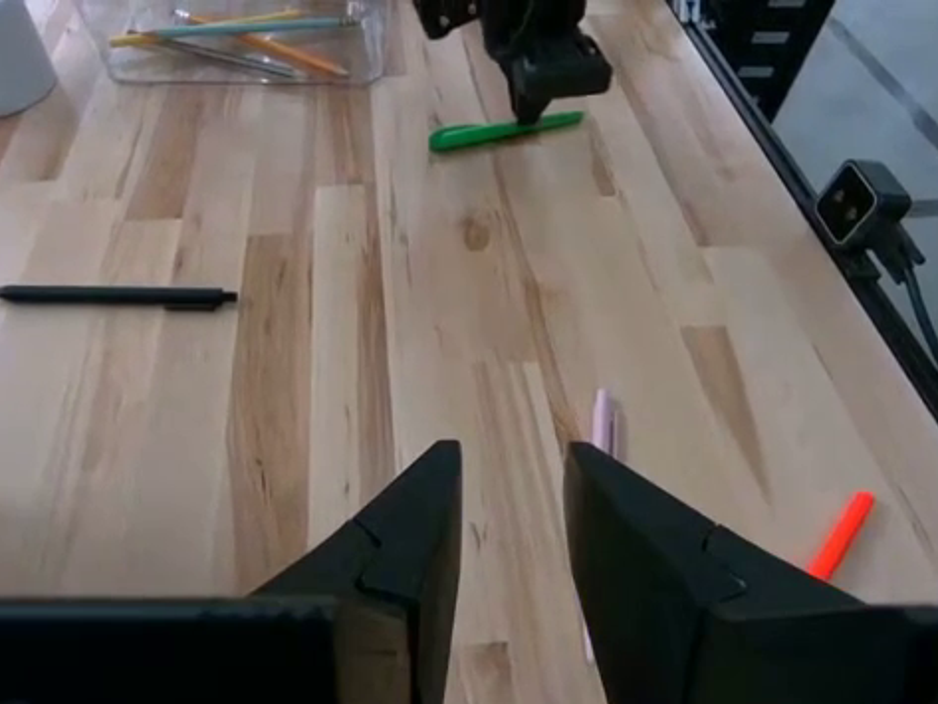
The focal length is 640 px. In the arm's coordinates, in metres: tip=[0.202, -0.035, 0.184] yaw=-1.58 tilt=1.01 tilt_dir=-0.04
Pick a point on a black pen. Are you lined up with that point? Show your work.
Black pen: pixel (175, 298)
Going straight down, the gripper lands at: (464, 701)
Offset right in the image ≈ -0.176 m
Offset up in the image ≈ 0.213 m
Image right, in the arm's axes = (cos(yaw), sin(yaw)) = (cos(-1.58), sin(-1.58)) = (-0.009, -1.000)
Image up, in the arm's axes = (-sin(yaw), cos(yaw)) = (1.000, -0.009)
Move = offset right × image right + offset up × image up = -0.176 × (-0.009, -1.000) + 0.213 × (1.000, -0.009) = (0.215, 0.174) m
Target = tip + move = (0.202, -0.035) + (0.215, 0.174) = (0.417, 0.139) m
Length of the move = √(0.215² + 0.174²) = 0.277 m
Lined up (within 0.02 m)? 0.277 ≥ 0.02, so no
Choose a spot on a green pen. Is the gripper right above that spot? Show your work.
Green pen: pixel (470, 135)
Going straight down, the gripper lands at: (464, 701)
Offset right in the image ≈ 0.002 m
Offset up in the image ≈ 0.388 m
Image right, in the arm's axes = (cos(yaw), sin(yaw)) = (cos(-1.58), sin(-1.58)) = (-0.009, -1.000)
Image up, in the arm's axes = (-sin(yaw), cos(yaw)) = (1.000, -0.009)
Move = offset right × image right + offset up × image up = 0.002 × (-0.009, -1.000) + 0.388 × (1.000, -0.009) = (0.388, -0.005) m
Target = tip + move = (0.202, -0.035) + (0.388, -0.005) = (0.590, -0.040) m
Length of the move = √(0.388² + (-0.005)²) = 0.388 m
Lined up (within 0.02 m)? 0.388 ≥ 0.02, so no
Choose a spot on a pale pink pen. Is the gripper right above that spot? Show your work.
Pale pink pen: pixel (603, 409)
Going straight down, the gripper lands at: (464, 701)
Offset right in the image ≈ 0.078 m
Offset up in the image ≈ 0.149 m
Image right, in the arm's axes = (cos(yaw), sin(yaw)) = (cos(-1.58), sin(-1.58)) = (-0.009, -1.000)
Image up, in the arm's axes = (-sin(yaw), cos(yaw)) = (1.000, -0.009)
Move = offset right × image right + offset up × image up = 0.078 × (-0.009, -1.000) + 0.149 × (1.000, -0.009) = (0.148, -0.079) m
Target = tip + move = (0.202, -0.035) + (0.148, -0.079) = (0.350, -0.114) m
Length of the move = √(0.148² + (-0.079)²) = 0.168 m
Lined up (within 0.02 m)? 0.168 ≥ 0.02, so no
